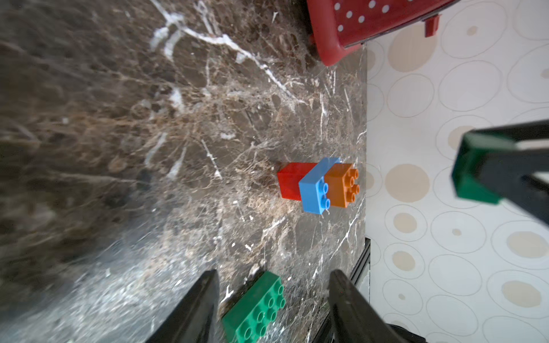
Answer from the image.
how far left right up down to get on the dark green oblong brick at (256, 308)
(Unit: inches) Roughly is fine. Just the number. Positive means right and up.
[-1, -4]
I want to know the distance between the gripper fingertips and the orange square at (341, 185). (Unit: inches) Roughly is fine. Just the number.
4
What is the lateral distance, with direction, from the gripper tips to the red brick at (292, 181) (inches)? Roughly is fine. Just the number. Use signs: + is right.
+1
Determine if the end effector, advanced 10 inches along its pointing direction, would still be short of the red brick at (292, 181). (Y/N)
N.
